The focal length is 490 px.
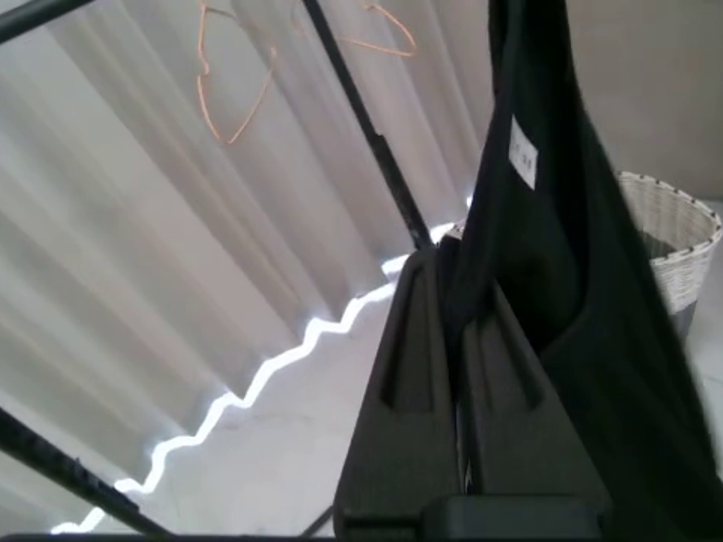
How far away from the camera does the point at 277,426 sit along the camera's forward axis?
4.838 ft

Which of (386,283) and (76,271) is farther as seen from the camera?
(386,283)

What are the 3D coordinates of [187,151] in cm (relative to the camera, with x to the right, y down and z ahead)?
(-41.1, -28.5, 120.1)

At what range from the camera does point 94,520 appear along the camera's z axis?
1393 mm

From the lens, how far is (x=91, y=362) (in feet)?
4.124

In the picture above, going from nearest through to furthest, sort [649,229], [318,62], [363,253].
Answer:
[649,229]
[318,62]
[363,253]

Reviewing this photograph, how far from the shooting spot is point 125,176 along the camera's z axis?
1153mm

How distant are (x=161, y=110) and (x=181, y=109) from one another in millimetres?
42

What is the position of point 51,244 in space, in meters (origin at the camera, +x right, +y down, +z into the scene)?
(-0.679, -0.058, 1.129)

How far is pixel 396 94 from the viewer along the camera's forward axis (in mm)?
1416

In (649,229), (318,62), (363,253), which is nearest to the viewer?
(649,229)

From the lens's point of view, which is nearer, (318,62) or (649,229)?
(649,229)

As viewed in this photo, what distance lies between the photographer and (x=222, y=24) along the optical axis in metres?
1.124

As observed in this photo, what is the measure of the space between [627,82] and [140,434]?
178.0 centimetres

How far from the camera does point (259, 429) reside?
1.490 m

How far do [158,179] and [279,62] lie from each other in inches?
16.03

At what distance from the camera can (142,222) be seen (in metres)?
1.207

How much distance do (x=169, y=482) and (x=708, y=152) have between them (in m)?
1.874

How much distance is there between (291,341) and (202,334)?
0.901ft

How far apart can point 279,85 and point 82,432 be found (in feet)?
3.335

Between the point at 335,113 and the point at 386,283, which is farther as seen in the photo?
the point at 386,283

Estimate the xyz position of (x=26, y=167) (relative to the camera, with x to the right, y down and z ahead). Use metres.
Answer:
(-0.683, -0.211, 1.052)

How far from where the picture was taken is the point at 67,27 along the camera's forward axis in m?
0.992
